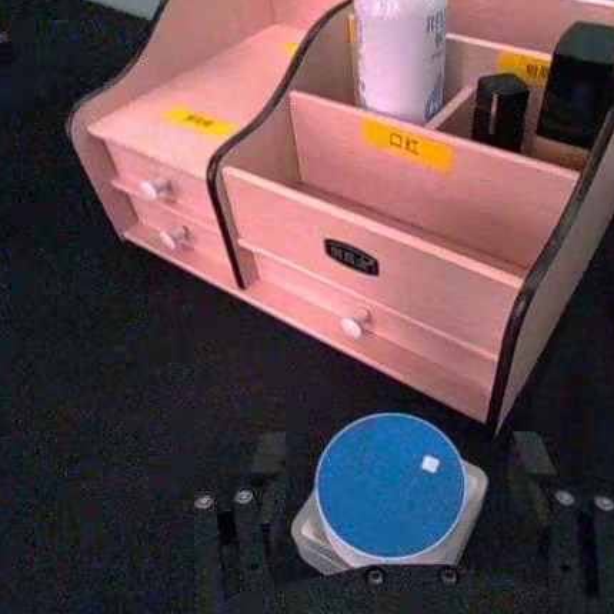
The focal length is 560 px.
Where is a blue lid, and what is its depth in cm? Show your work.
Location: (391, 474)
Opposite edges: (316, 486), (464, 486)
Span in the image = 464 - 316 = 148 px
Actual span: about 5.0 cm
Depth = focal length * actual span / span in the image = 560 * 5.0 / 148 = 18.9 cm
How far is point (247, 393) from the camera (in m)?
0.294
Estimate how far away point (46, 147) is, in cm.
47.3
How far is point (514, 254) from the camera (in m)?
0.284
